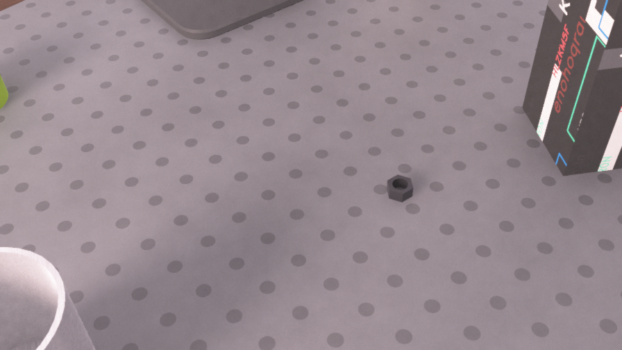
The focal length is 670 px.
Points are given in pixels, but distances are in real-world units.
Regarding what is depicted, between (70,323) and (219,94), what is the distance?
0.273 m

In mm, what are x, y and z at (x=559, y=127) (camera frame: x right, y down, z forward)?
(170, -33, 461)

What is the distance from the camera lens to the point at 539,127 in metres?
0.493

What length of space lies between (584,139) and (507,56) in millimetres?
148

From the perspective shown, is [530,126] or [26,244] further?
[530,126]

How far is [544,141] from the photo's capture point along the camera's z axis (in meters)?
0.486

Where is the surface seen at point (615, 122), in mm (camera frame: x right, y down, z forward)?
(197, -34, 435)

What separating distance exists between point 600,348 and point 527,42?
300 mm

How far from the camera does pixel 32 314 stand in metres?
0.363

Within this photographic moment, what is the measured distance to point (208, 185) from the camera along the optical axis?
1.542 ft

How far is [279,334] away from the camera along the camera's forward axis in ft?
1.257

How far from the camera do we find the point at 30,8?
64.7 centimetres

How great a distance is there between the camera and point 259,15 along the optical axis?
617mm

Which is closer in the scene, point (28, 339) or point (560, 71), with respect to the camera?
point (28, 339)

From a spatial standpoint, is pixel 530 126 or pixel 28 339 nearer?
pixel 28 339

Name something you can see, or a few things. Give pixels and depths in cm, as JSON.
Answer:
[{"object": "nut", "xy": [400, 183], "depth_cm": 46.0}]

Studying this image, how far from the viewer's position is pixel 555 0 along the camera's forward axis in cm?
44.4

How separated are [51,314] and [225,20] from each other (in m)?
0.329
